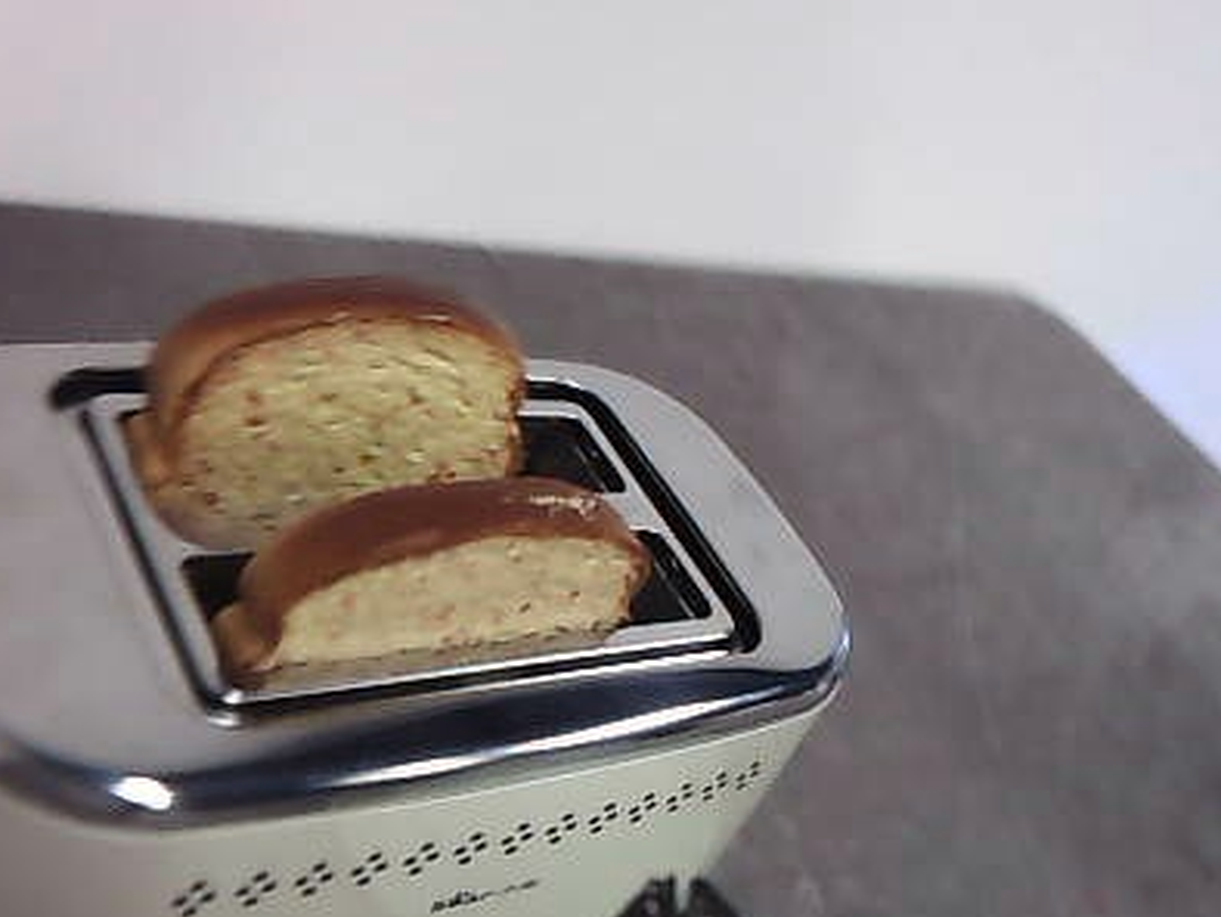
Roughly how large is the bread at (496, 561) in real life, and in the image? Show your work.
Real span ≈ 9.8 cm
Endpoints: (240, 600), (635, 540)
Apparent span = sqrt((635 - 240)^2 + (600 - 540)^2) = 400 px
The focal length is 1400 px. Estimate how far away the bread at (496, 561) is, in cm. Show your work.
Distance = focal length * real span / apparent span = 1400 * 9.8 / 400 = 34.3 cm
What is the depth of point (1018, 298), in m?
1.22
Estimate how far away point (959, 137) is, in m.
1.05
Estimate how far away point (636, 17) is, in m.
0.83
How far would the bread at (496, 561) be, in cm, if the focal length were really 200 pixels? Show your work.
Distance = focal length * real span / apparent span = 200 * 9.8 / 400 = 4.9 cm
